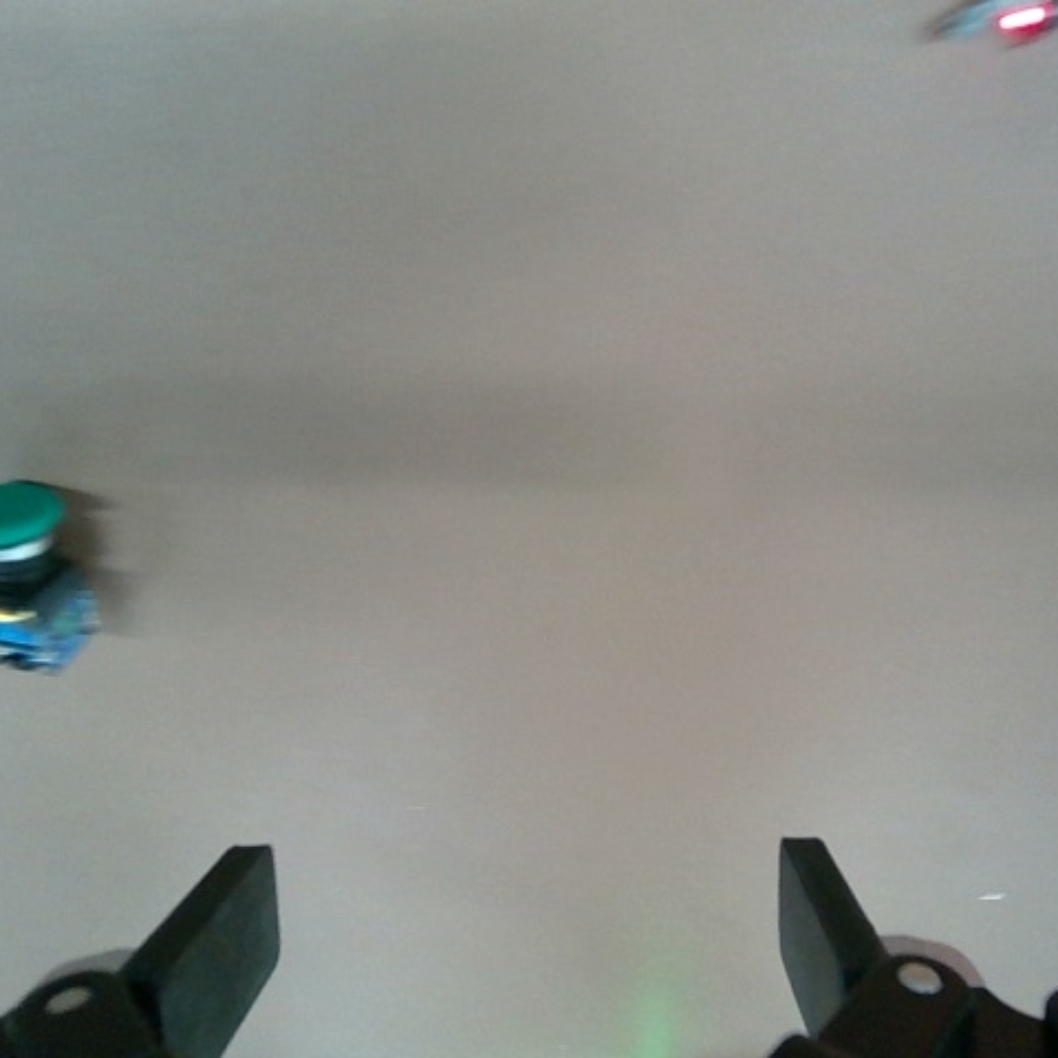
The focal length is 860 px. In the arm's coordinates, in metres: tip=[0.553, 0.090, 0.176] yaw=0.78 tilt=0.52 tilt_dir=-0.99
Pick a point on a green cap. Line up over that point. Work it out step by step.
Green cap: at (18, 512)
Going straight down, the gripper lands at: (609, 431)
Offset right in the image ≈ -0.236 m
Offset up in the image ≈ -0.034 m
Image right, in the arm's axes = (cos(yaw), sin(yaw)) = (cos(0.78), sin(0.78)) = (0.711, 0.703)
Image up, in the arm's axes = (-sin(yaw), cos(yaw)) = (-0.703, 0.711)
Move = offset right × image right + offset up × image up = -0.236 × (0.711, 0.703) + (-0.034) × (-0.703, 0.711) = (-0.144, -0.190) m
New position = tip + move = (0.553, 0.090) + (-0.144, -0.190) = (0.409, -0.100) m
Length of the move = √((-0.144)² + (-0.190)²) = 0.238 m
Already lined up (within 0.02 m)? 0.238 ≥ 0.02, so no
